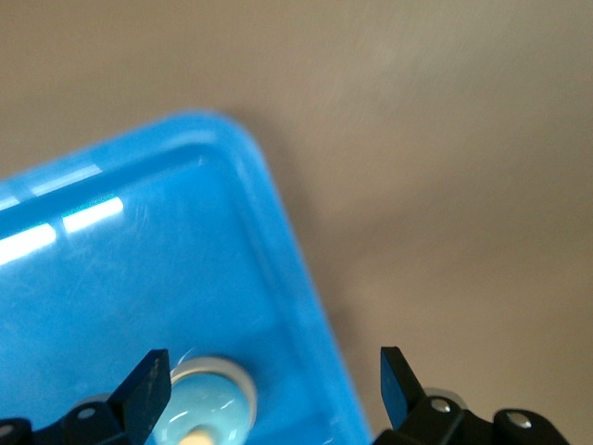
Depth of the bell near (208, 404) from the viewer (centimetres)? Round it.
22 centimetres
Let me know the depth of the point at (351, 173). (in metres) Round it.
0.23 metres
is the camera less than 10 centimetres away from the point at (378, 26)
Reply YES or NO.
NO
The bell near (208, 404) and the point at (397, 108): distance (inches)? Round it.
8 inches
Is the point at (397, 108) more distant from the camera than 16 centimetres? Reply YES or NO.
YES
